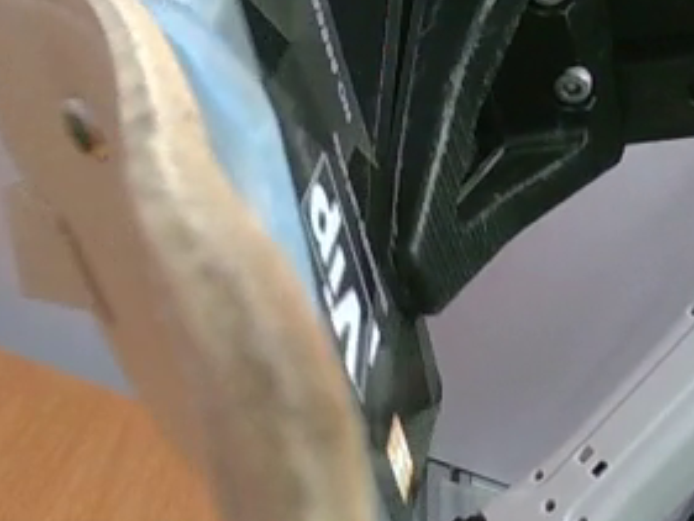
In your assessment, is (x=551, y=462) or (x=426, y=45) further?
(x=551, y=462)

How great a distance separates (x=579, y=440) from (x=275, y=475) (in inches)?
16.24

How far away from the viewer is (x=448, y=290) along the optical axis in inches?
5.90

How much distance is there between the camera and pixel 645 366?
0.462 meters

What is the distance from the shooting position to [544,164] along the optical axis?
18.0 centimetres

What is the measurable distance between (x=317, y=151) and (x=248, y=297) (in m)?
0.048

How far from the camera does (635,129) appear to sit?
200 millimetres

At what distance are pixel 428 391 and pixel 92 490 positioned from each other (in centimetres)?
52.6

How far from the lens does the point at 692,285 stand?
0.737m

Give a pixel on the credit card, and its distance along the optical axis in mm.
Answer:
(332, 225), 123 mm

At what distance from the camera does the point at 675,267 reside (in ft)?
2.402

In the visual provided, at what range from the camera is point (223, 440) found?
0.078 metres

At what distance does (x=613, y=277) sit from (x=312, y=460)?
0.694m

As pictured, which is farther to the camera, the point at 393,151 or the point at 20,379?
the point at 20,379

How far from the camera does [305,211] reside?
11.2 centimetres

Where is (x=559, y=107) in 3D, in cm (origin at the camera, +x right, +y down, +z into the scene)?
(4.0, -2.9, 18.5)

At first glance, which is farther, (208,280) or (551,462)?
(551,462)

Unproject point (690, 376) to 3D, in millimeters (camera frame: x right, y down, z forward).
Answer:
(157, 53, 439)
